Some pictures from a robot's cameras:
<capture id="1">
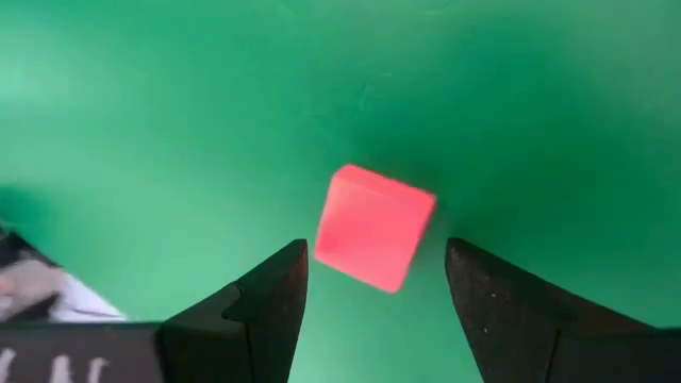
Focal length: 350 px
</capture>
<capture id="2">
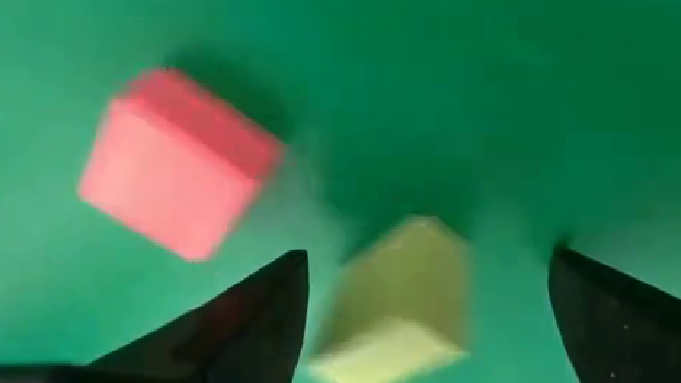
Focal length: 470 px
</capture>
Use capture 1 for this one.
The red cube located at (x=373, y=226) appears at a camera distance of 103 millimeters.
